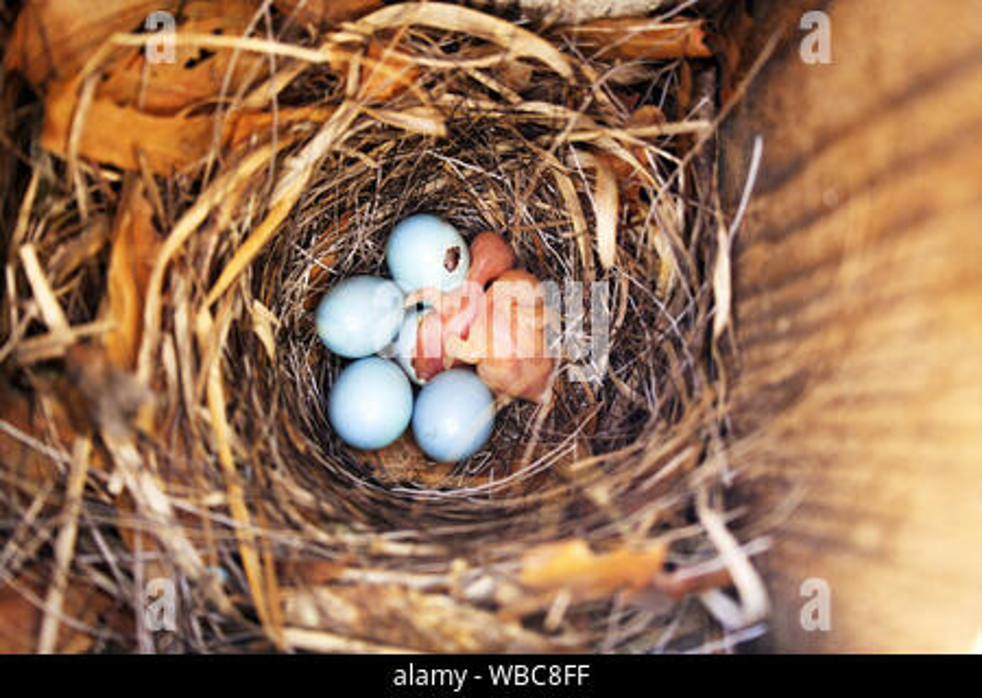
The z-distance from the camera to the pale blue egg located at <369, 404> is 0.208 m.
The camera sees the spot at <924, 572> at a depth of 0.147 m.
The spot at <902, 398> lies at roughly 0.150 m from the camera.
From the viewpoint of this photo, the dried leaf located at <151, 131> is 0.173 m away.
